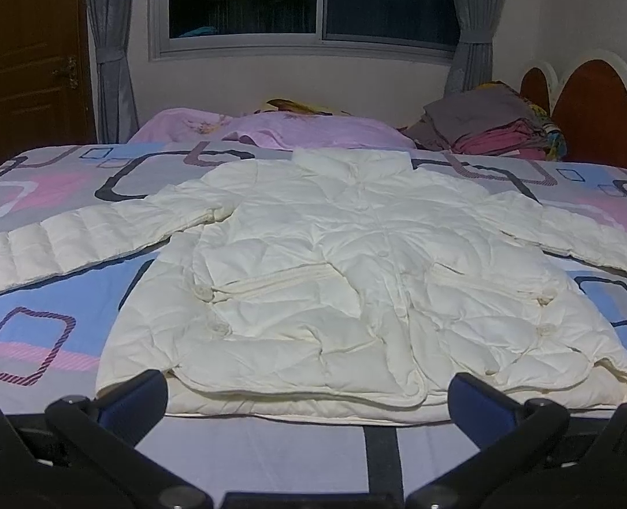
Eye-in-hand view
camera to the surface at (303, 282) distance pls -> Approx. 506 mm.
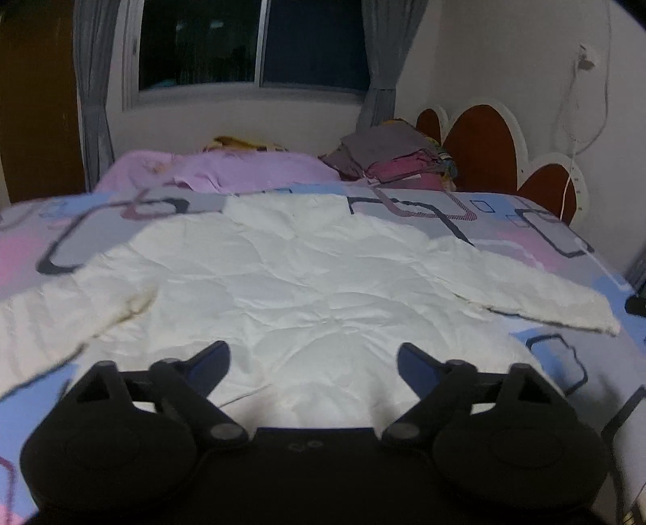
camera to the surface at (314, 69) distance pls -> Approx. 1658 mm.
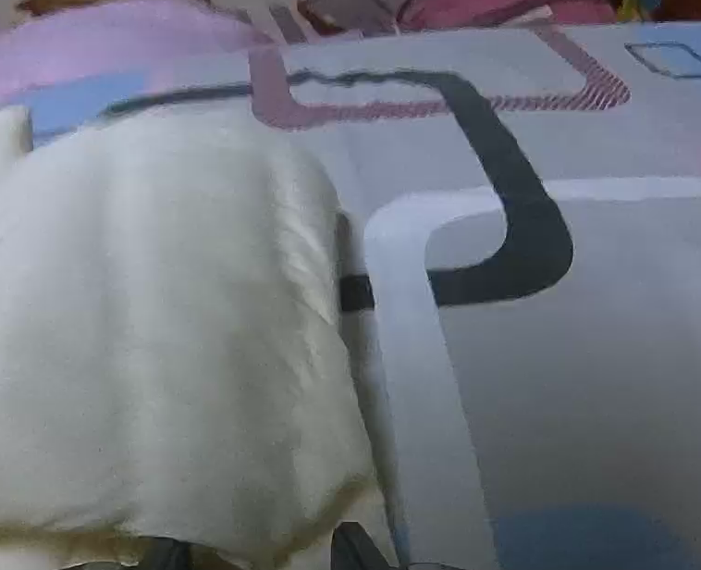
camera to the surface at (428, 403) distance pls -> Approx. 222 mm.
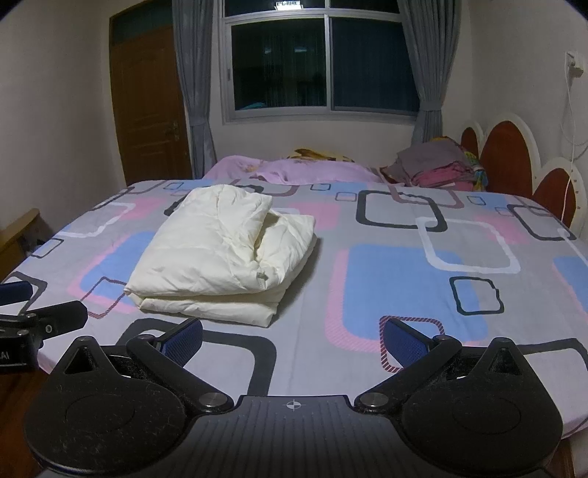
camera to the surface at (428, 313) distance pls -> Approx. 399 mm.
